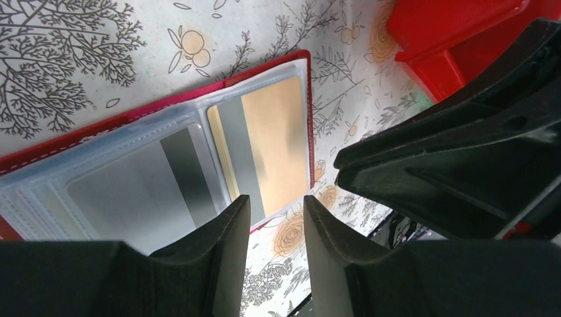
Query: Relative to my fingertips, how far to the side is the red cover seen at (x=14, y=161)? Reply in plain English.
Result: Laterally, the red cover seen at (x=14, y=161) lies away from the gripper tips by 8.9 centimeters left.
